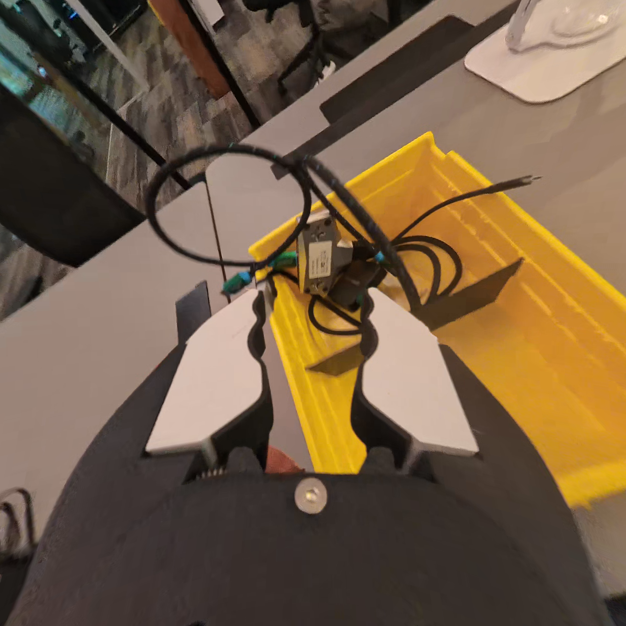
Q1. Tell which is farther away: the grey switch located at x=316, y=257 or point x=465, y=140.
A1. point x=465, y=140

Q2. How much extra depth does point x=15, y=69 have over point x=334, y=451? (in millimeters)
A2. 3563

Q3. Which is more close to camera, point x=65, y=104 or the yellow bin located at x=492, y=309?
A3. yellow bin located at x=492, y=309

